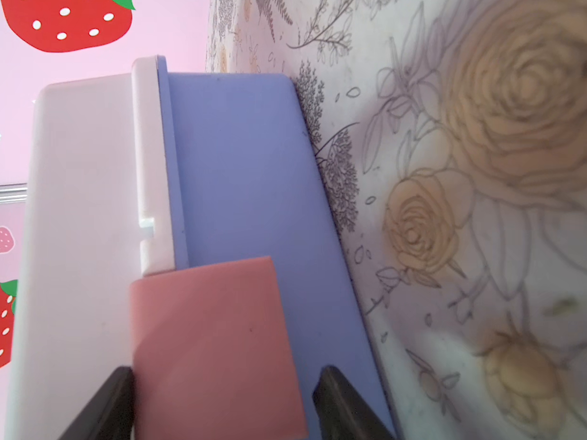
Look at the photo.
Q: depth from camera for pixel (494, 381)
Round it.
A: 9 cm.
Q: Is pixel (401, 202) farther from the camera than pixel (190, 56), or is it the other way around?
A: Pixel (190, 56).
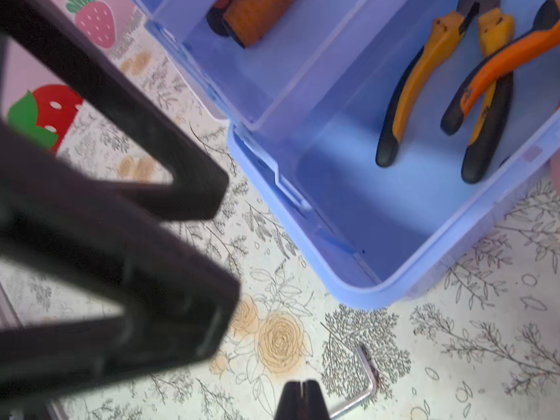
Q: depth from camera for pixel (393, 384)
Round it.
A: 19 cm.
Q: Is pixel (150, 128) farther from the camera than pixel (554, 12), or is it the other way around?
A: Pixel (554, 12).
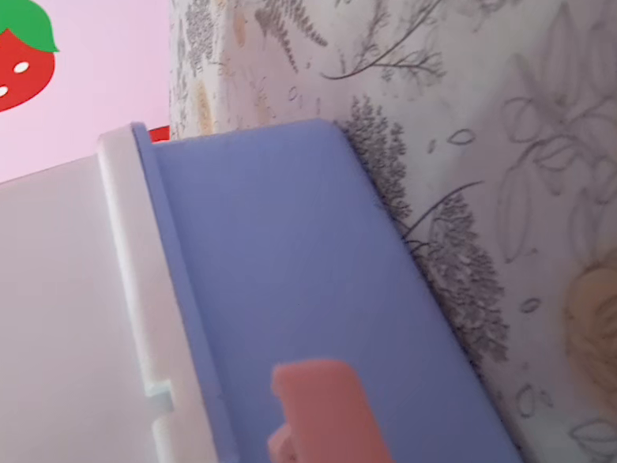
Q: depth from camera for pixel (287, 58)
Round it.
A: 22 cm.
Q: Is pixel (28, 244) farther from the camera than pixel (614, 223), or is it the other way around?
A: Pixel (28, 244).
